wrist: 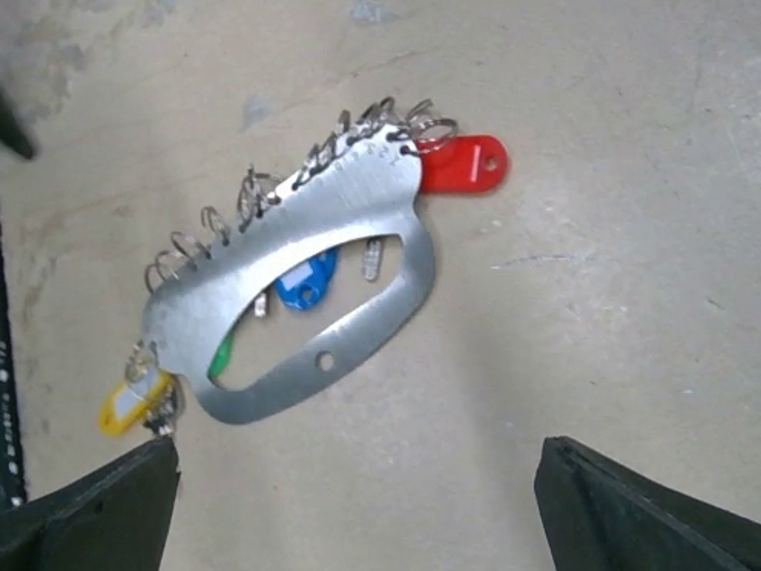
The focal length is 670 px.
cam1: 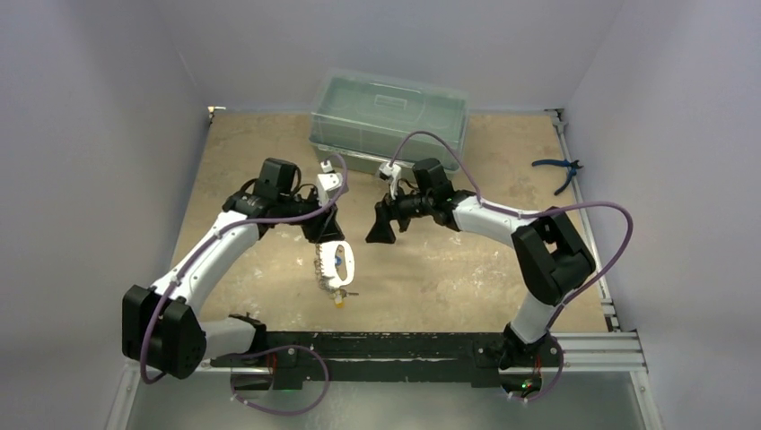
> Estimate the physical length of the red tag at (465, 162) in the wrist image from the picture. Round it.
About 0.03 m
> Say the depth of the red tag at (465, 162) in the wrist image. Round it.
About 0.26 m
